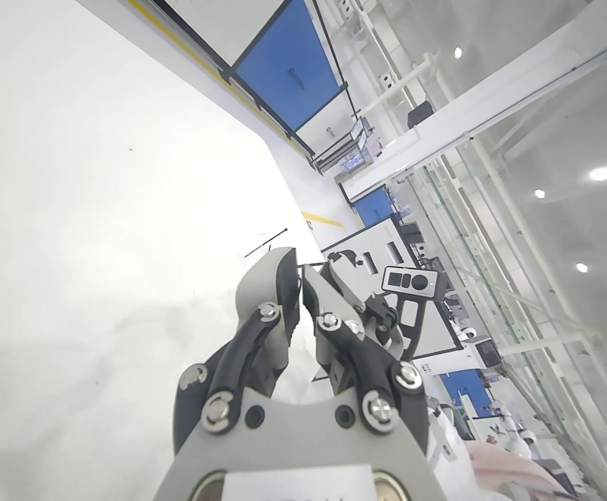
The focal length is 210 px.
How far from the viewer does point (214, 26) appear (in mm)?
1508

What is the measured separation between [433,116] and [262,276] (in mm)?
3372

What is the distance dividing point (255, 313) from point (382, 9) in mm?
5575

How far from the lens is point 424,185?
368.8 centimetres

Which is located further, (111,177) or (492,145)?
(492,145)

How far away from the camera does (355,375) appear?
68 mm

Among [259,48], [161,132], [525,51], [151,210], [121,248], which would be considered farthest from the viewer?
[525,51]

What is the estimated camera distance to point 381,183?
9.904 feet

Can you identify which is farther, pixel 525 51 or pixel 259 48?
pixel 525 51

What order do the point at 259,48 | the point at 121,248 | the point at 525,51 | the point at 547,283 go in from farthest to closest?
the point at 547,283
the point at 525,51
the point at 259,48
the point at 121,248

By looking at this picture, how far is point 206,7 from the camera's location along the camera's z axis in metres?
1.414

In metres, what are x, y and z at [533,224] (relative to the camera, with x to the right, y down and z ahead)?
(3.541, -0.439, 3.154)

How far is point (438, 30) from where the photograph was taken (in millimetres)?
3182

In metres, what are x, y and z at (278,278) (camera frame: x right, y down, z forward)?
(-0.009, 0.013, 0.107)

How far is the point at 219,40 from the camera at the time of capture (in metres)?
1.582

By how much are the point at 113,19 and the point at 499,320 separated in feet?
17.895

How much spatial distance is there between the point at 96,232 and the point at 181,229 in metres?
0.081

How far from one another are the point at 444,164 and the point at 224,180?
423.3cm

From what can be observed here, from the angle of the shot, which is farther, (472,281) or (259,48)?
(472,281)

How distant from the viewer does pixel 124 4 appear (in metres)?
1.193

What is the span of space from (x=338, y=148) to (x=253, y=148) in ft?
8.207

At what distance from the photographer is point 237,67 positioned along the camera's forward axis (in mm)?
1750

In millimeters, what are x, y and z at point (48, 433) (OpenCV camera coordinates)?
(-139, 100, 118)
